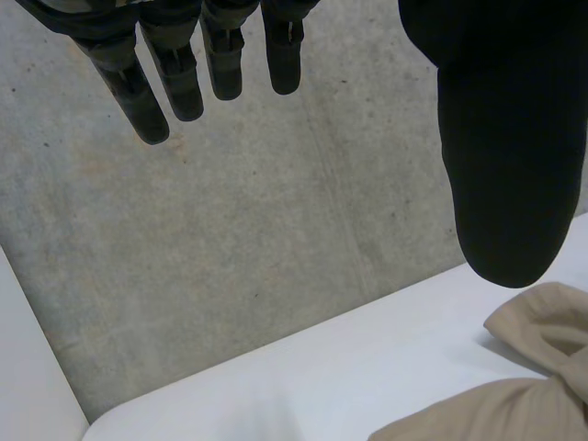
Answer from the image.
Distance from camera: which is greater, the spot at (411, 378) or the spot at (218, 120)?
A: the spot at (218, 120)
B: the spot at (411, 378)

A

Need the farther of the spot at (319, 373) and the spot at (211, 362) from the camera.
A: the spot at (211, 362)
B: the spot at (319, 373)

A

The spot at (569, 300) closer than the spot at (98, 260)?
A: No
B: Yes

B

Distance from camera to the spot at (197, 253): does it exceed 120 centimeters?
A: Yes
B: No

B

